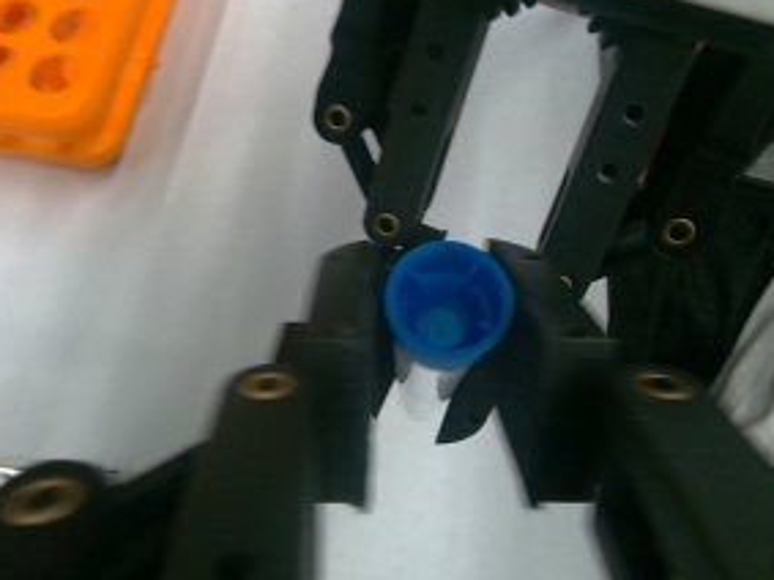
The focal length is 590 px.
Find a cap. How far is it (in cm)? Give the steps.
Pixel: (447, 302)
Edge pixels: (384, 306), (512, 306)
Apparent size = 512 - 384 = 128 px
True size ≈ 1.9 cm
Distance = focal length × true size / apparent size = 590 × 1.9 / 128 = 8.8 cm
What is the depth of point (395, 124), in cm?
11.3
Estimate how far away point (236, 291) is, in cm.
24.1
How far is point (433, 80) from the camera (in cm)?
10.7
